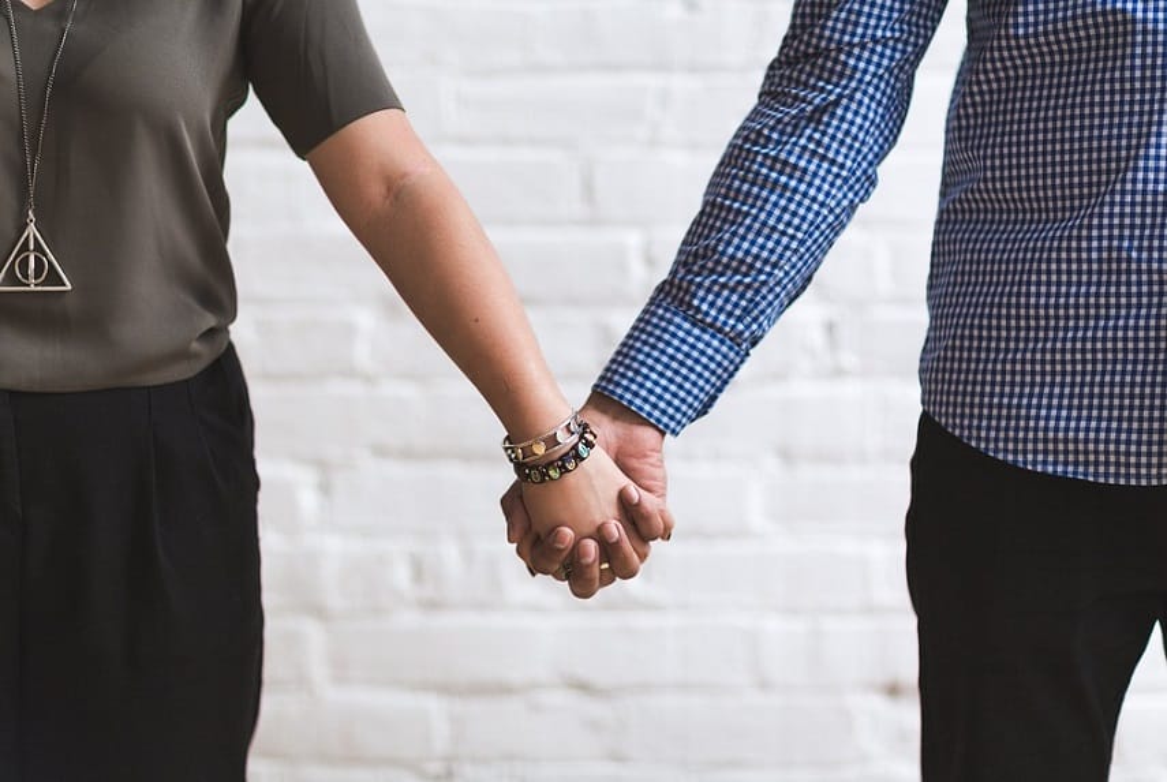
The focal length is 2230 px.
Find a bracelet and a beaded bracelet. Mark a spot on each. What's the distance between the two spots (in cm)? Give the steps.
Bracelet: pixel (543, 441), depth ~ 170.8 cm
Beaded bracelet: pixel (560, 461), depth ~ 171.9 cm
Gap across the image ~ 2.0 cm
Depth gap = 171.9 - 170.8 = 1.1 cm
Straight-line distance = sqrt(gap across the image**2 + depth gap**2) = sqrt(2.0**2 + 1.1**2) = 2.3 cm
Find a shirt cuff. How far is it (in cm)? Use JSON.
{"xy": [670, 367], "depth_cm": 171.5}
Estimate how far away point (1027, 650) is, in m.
1.552
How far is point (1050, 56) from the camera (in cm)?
154.0
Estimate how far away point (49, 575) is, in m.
1.596
